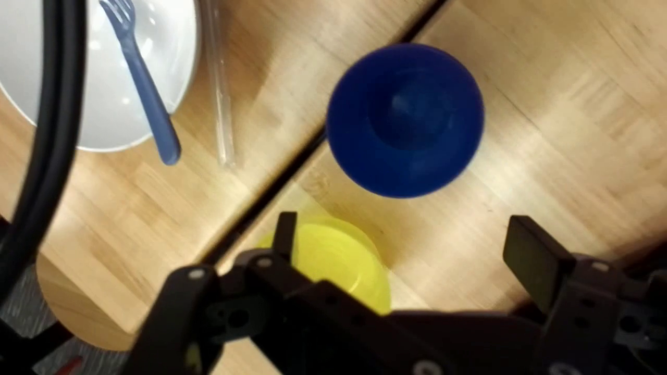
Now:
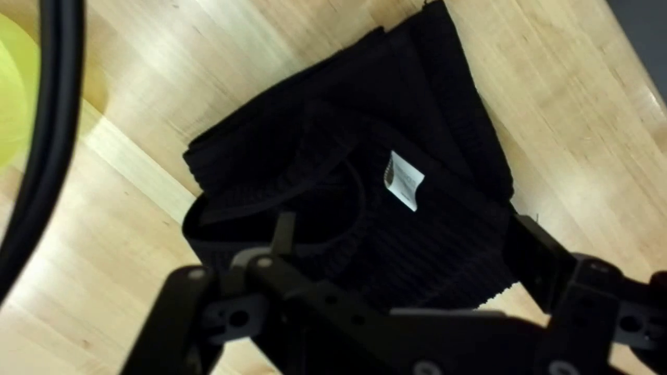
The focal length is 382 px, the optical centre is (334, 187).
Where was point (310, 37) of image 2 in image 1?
[622, 230]
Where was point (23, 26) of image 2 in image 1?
[364, 229]
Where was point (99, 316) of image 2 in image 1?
out of view
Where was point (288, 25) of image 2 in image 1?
[600, 222]
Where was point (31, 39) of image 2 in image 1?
[369, 239]
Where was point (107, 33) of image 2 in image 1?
[429, 232]
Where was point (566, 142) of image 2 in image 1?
out of view
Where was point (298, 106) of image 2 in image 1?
hidden
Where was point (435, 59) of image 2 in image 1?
out of view
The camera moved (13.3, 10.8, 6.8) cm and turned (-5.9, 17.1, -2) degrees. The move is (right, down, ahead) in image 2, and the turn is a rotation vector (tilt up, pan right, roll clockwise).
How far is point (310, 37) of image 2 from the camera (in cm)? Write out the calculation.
In image 1: (622, 230)
Lens distortion: small
With the camera's turn undone = (622, 230) rotated by (5.9, -17.1, 2) degrees = (470, 193)
Disparity in x = 470 - 310 = 160 px
Pixels from centre = 470 - 334 = 136 px
Depth = (focal length * move right - pixels from centre * move ahead) / disparity = (382 * 13.3 - 136 * 6.8) / 160 = (5080.6 - 924.8) / 160 = 4155.8 / 160 = 26.0 cm
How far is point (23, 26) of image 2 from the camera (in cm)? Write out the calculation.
In image 1: (364, 229)
Lens distortion: small
With the camera's turn undone = (364, 229) rotated by (5.9, -17.1, 2) degrees = (248, 189)
Disparity in x = 248 - 23 = 225 px
Pixels from centre = 248 - 334 = -86 px
Depth = (focal length * move right - pixels from centre * move ahead) / disparity = (382 * 13.3 - (-86) * 6.8) / 225 = (5080.6 - (-584.8)) / 225 = 5665.4 / 225 = 25.2 cm
